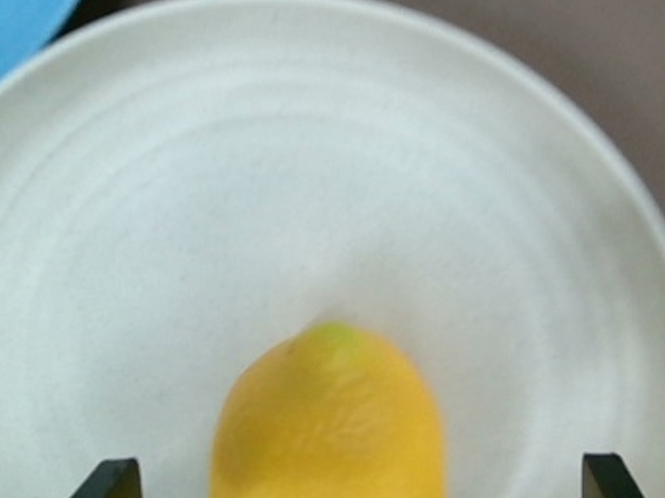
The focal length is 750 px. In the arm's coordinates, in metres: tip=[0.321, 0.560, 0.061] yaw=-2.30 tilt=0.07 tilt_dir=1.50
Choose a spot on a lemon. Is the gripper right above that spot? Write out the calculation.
Lemon: pixel (326, 464)
Going straight down, the gripper lands at: (371, 424)
Error right in the image: about -0.010 m
Error up in the image: about -0.008 m
Image right, in the arm's axes = (cos(yaw), sin(yaw)) = (cos(-2.30), sin(-2.30)) = (-0.666, -0.746)
Image up, in the arm's axes = (-sin(yaw), cos(yaw)) = (0.746, -0.666)
Move = error right * image right + error up * image up = -0.010 * (-0.666, -0.746) + (-0.008) * (0.746, -0.666) = (0.001, 0.013) m
Target = tip + move = (0.321, 0.560) + (0.001, 0.013) = (0.322, 0.573) m
Length of the move = sqrt(0.001^2 + 0.013^2) = 0.013 m
Lined up (within 0.02 m)? 0.013 < 0.02, so yes
